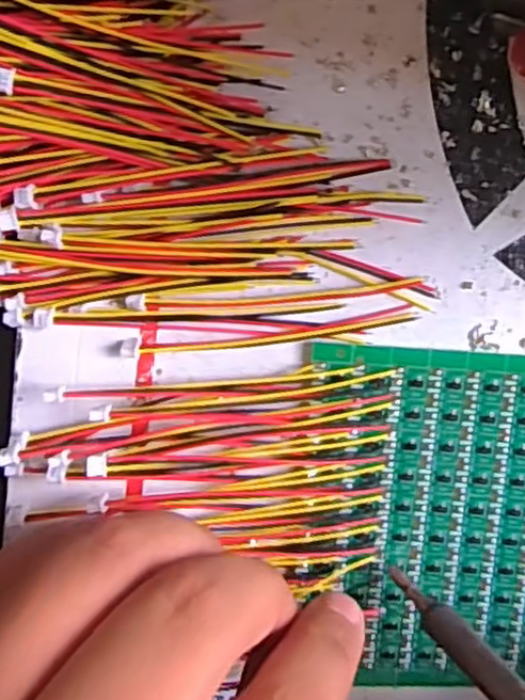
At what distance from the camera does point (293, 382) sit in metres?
0.193

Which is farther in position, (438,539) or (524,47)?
(438,539)

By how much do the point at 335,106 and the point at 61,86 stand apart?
0.205 ft

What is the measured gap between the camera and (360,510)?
0.201 meters

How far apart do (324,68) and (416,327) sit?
0.225 ft

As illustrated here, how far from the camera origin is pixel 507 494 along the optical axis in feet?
0.652

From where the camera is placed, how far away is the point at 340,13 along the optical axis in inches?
6.81

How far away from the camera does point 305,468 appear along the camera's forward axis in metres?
0.198

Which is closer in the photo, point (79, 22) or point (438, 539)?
point (79, 22)

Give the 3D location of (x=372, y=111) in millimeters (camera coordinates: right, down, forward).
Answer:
(27, -59, 178)

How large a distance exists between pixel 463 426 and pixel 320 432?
0.123 ft

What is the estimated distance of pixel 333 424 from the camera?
195mm

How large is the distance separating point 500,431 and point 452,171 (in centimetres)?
6.9

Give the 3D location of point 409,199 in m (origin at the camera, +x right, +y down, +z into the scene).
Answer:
(0.037, -0.038, 0.182)

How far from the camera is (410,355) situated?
19.0 centimetres

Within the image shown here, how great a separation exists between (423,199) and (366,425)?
0.196 feet

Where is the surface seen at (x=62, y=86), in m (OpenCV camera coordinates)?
(-0.044, -0.059, 0.168)

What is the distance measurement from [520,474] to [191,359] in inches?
3.60

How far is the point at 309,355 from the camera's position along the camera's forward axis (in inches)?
7.52

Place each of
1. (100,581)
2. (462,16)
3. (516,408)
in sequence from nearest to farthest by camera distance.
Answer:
(100,581) → (462,16) → (516,408)

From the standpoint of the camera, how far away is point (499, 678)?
17.5 centimetres

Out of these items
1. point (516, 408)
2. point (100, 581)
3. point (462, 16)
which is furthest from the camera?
point (516, 408)

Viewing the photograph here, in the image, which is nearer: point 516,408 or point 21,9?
point 21,9
